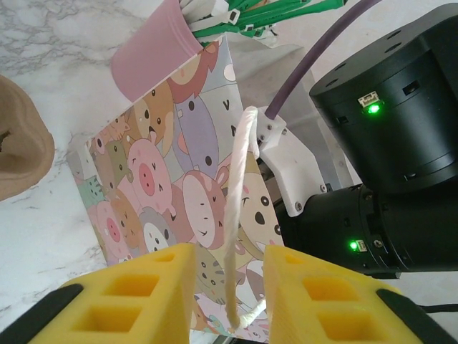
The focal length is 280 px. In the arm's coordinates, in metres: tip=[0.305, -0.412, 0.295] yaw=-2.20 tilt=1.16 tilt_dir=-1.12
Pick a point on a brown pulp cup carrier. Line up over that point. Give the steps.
Brown pulp cup carrier: at (26, 140)
Where the gripper would land: (18, 279)
Offset right in the picture ≈ -0.041 m (measured in the arm's xy plane; from this camera angle, the point appears right of the landing spot)
Offset up in the picture ≈ 0.112 m
Picture right, in the arm's axes = (cos(yaw), sin(yaw)) = (cos(-2.20), sin(-2.20)) = (-0.589, -0.808)
Picture up, in the arm's axes = (-sin(yaw), cos(yaw)) = (0.808, -0.589)
Move = offset right × picture right + offset up × picture up = -0.041 × (-0.589, -0.808) + 0.112 × (0.808, -0.589) = (0.115, -0.033) m
Goal = tip + move = (0.305, -0.412) + (0.115, -0.033) = (0.420, -0.445) m
Distance to move = √(0.115² + (-0.033)²) = 0.120 m
Lined up before moving (within 0.02 m)? 0.120 ≥ 0.02, so no
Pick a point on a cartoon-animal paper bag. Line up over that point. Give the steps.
Cartoon-animal paper bag: at (152, 175)
Where the gripper would land: (18, 279)
Offset right in the picture ≈ 0.031 m
Offset up in the picture ≈ 0.073 m
Picture right, in the arm's axes = (cos(yaw), sin(yaw)) = (cos(-2.20), sin(-2.20)) = (-0.589, -0.808)
Picture up, in the arm's axes = (-sin(yaw), cos(yaw)) = (0.808, -0.589)
Move = offset right × picture right + offset up × picture up = 0.031 × (-0.589, -0.808) + 0.073 × (0.808, -0.589) = (0.041, -0.068) m
Goal = tip + move = (0.305, -0.412) + (0.041, -0.068) = (0.346, -0.480) m
Distance to move = √(0.041² + (-0.068)²) = 0.079 m
Lined up before moving (within 0.02 m)? 0.079 ≥ 0.02, so no
